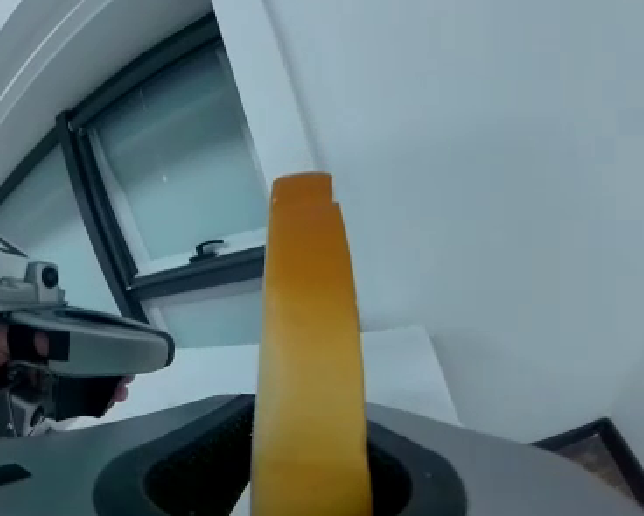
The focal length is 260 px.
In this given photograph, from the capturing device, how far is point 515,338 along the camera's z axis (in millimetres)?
604

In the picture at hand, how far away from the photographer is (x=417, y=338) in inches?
21.47

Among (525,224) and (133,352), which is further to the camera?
(525,224)

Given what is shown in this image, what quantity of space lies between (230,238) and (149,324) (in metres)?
0.700

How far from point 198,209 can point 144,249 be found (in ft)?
1.204

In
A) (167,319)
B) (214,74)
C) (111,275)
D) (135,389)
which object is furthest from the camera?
(167,319)

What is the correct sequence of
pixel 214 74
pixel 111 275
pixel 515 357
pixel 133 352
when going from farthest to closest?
pixel 111 275
pixel 214 74
pixel 515 357
pixel 133 352

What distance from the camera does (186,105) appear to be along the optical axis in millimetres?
801

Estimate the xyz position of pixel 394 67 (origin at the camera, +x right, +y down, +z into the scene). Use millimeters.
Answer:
(156, -385, 476)

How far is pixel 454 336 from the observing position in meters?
0.627

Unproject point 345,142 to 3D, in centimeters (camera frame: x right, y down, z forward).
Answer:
(5.3, -24.0, 53.4)

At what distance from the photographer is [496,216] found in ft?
1.750

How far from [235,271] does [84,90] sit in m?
0.999

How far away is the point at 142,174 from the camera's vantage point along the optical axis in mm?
906

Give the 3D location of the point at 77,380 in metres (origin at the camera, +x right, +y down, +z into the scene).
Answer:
(-0.187, 0.095, 0.141)

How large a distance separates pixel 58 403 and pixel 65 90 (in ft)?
3.984

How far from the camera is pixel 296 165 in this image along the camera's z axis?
1.714 feet

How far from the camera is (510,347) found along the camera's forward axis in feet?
2.010

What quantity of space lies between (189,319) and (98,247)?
1.754ft

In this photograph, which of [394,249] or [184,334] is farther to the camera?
[184,334]

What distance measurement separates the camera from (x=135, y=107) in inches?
31.79

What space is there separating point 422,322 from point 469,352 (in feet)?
0.544
